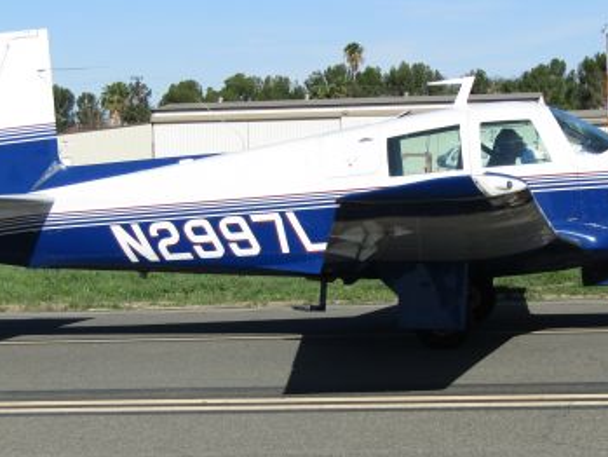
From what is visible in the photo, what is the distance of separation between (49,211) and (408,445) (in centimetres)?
551

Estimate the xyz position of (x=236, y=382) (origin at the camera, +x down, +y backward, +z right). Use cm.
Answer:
(122, -935, -53)

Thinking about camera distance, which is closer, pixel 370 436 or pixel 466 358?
pixel 370 436

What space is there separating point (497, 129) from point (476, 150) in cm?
28

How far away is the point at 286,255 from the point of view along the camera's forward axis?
10.8 m

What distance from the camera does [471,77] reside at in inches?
446

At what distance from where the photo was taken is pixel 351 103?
180ft

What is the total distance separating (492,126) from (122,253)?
3.69 metres

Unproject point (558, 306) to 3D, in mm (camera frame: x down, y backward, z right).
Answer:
(880, -13232, 2883)

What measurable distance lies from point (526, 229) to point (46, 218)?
478 centimetres

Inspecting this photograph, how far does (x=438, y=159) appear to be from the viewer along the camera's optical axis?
10.4 meters

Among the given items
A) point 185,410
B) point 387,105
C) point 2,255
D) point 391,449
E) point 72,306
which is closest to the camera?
point 391,449

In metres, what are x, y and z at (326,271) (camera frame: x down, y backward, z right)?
(0.39, -10.76, 0.21)

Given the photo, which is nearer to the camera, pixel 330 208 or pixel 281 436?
pixel 281 436

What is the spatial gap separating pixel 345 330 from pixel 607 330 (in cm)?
262

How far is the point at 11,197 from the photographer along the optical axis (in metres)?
11.3

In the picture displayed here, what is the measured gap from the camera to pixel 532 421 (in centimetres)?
752

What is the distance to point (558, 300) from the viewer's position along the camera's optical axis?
45.1 ft

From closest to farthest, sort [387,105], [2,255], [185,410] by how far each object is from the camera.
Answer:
[185,410], [2,255], [387,105]

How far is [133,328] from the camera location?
1282 cm

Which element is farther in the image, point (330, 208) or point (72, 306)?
point (72, 306)

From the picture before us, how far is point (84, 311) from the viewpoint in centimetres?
1486

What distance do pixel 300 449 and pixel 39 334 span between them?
20.7 feet
